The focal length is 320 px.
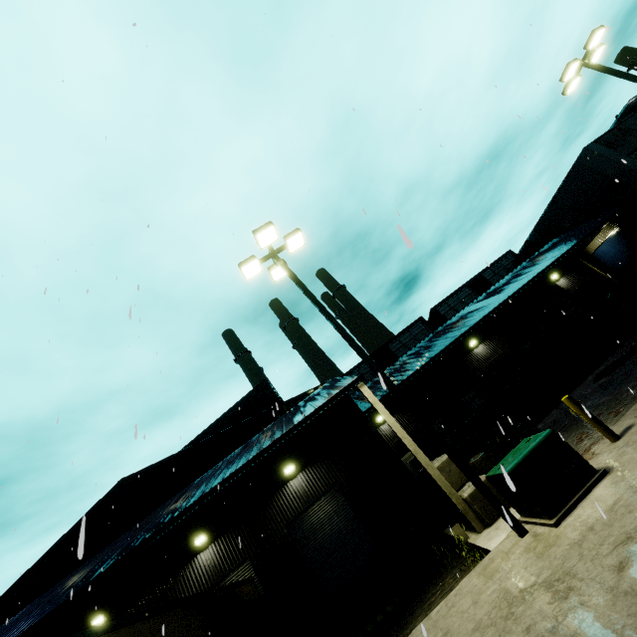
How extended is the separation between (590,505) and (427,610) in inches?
237

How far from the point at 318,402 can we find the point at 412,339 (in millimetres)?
18154

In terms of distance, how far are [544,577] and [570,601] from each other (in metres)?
0.88

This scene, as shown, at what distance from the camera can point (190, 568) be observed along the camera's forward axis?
568 inches

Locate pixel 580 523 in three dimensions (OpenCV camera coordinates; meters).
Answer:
(4.31, 3.36, 5.23)

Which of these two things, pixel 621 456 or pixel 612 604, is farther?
pixel 621 456

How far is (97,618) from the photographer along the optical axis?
13.8m

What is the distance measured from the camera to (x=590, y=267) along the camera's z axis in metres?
26.4

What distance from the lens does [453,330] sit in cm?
2072

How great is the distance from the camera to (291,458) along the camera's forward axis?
16.2m

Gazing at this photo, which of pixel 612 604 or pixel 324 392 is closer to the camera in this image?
pixel 612 604

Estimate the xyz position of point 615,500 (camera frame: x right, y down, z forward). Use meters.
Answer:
(4.71, 2.88, 5.05)

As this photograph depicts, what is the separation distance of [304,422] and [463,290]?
81.7 ft

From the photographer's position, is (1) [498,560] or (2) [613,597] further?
(1) [498,560]

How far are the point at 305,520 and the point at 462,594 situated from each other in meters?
10.4

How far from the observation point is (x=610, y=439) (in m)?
6.92

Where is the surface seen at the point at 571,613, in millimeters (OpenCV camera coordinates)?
(2987, 3480, 3756)

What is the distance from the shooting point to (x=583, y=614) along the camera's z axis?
3.62 m

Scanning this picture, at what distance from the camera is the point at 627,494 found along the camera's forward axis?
4953 mm

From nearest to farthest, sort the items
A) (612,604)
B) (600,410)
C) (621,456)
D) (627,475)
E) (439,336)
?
1. (612,604)
2. (627,475)
3. (621,456)
4. (600,410)
5. (439,336)

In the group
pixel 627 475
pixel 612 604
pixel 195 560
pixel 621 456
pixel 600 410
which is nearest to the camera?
pixel 612 604

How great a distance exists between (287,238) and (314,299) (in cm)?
251

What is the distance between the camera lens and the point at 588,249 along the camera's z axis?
87.3 feet
